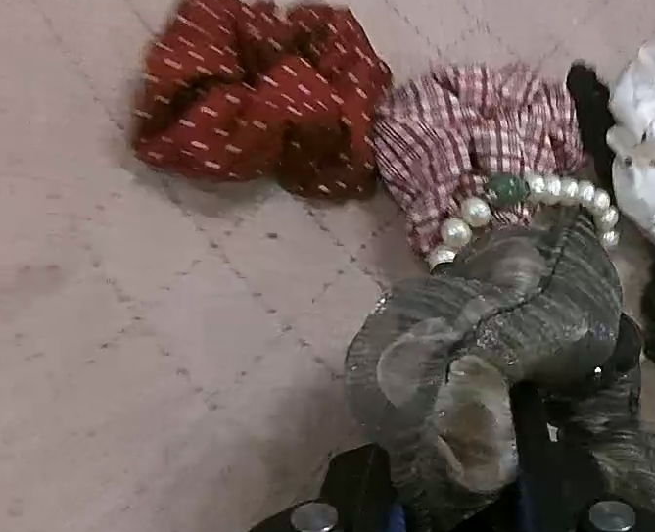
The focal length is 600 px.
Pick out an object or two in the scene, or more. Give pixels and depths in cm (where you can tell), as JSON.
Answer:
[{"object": "grey scrunchie", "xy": [499, 333], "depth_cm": 10.2}, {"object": "bed", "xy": [29, 225], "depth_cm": 17.2}, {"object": "pearl bracelet", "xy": [529, 206]}]

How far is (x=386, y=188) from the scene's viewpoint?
208 millimetres

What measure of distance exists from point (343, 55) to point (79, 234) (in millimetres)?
104

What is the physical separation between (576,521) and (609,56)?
275 millimetres

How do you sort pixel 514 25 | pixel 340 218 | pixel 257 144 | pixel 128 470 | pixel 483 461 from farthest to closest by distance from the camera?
pixel 514 25 > pixel 340 218 > pixel 257 144 > pixel 128 470 > pixel 483 461

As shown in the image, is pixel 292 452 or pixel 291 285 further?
pixel 291 285

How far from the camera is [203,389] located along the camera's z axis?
6.51 inches

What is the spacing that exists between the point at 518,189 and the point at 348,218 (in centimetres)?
5.7

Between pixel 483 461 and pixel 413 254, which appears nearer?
pixel 483 461

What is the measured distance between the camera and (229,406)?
6.50 inches

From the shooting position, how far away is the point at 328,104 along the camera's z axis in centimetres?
18.3

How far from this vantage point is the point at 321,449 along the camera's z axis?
0.165 metres

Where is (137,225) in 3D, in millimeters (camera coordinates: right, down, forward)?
(-60, -12, 181)

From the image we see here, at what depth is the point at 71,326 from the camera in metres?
0.163

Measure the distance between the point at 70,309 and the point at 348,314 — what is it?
85 millimetres

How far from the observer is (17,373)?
0.503ft

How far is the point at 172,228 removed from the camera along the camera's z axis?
0.184 metres

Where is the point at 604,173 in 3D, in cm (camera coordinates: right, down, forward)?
(10.3, -3.5, 20.6)
